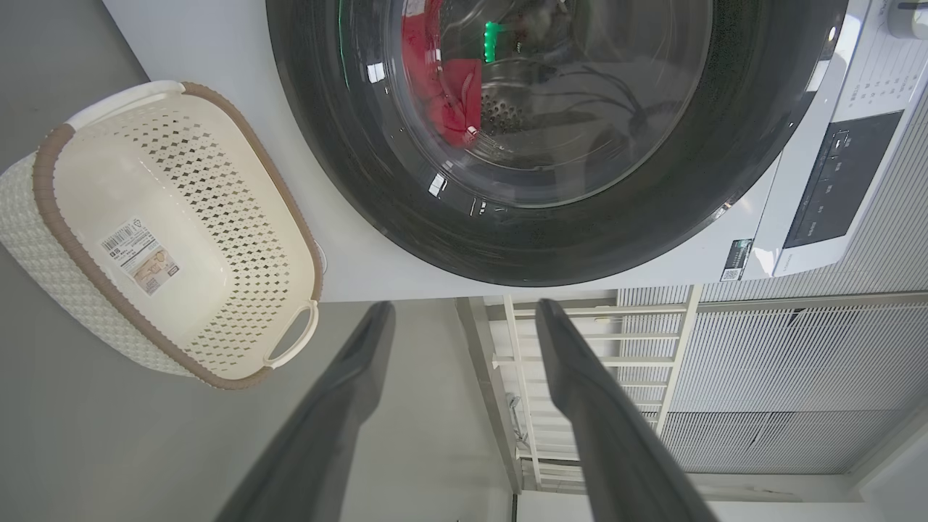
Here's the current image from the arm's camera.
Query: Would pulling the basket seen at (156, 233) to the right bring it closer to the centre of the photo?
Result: Yes
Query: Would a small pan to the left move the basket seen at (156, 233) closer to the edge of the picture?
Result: No
